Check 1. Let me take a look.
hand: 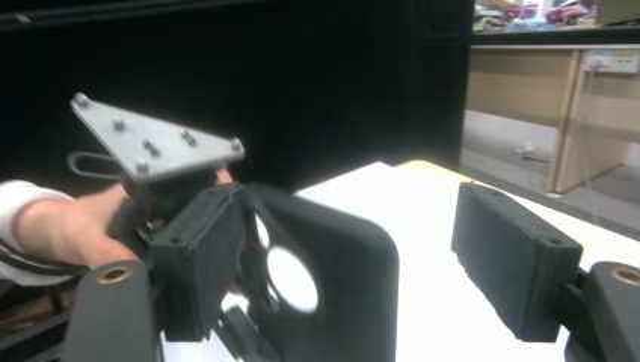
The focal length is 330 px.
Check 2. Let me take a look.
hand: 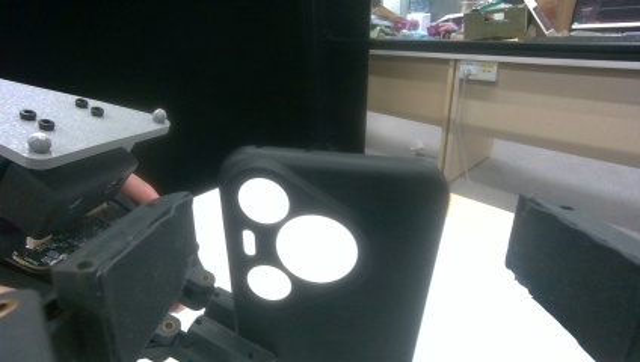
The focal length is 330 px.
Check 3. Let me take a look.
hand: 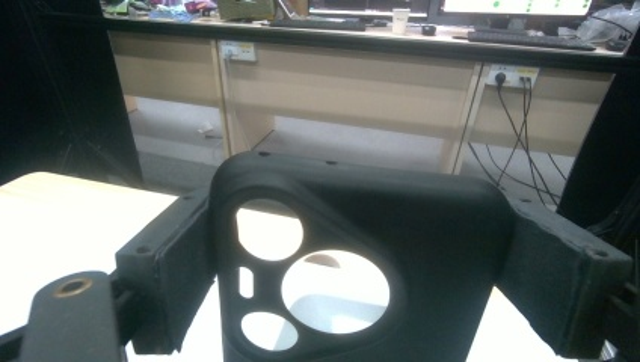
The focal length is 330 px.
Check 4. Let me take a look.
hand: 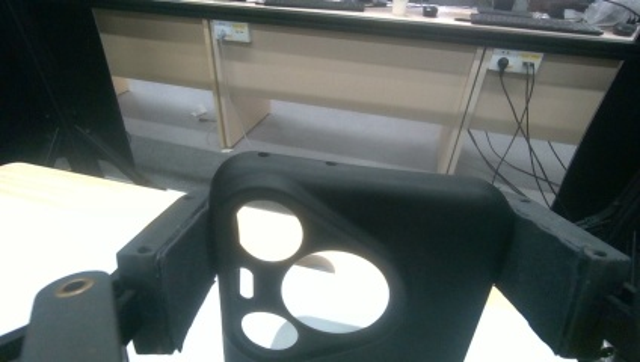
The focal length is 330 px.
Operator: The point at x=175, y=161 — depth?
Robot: About 1.751 metres.
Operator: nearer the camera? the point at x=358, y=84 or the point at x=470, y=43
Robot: The point at x=470, y=43.
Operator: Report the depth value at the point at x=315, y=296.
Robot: About 0.323 metres.
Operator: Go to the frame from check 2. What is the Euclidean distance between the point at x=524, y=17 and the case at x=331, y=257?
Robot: About 1.778 metres.
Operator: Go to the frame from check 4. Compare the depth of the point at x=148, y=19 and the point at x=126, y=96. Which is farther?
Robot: The point at x=126, y=96.
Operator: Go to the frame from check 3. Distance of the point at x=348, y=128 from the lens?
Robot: About 2.390 metres.
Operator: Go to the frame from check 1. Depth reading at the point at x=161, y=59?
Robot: About 1.024 metres.
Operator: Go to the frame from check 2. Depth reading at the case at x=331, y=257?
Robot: About 0.116 metres.
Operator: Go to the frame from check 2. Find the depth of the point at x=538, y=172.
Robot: About 1.919 metres.
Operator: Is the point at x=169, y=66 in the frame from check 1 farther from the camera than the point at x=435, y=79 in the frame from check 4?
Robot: No.
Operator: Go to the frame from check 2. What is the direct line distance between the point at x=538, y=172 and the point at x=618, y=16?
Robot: About 0.845 metres.
